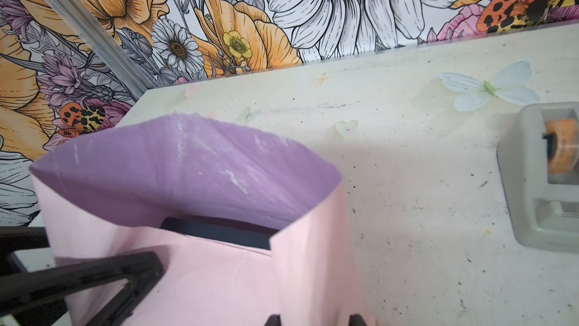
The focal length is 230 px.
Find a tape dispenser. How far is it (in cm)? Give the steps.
Pixel: (552, 150)
Edges: (543, 103), (571, 252)
Size in pixels = sqrt((571 - 543)**2 + (252 - 103)**2) = 152 px
Physical size ~ 12.2 cm
Depth = focal length * physical size / size in pixels = 230 * 12.2 / 152 = 18.5 cm
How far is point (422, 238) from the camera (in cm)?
23.1
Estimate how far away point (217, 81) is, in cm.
54.5
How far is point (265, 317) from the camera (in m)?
0.107
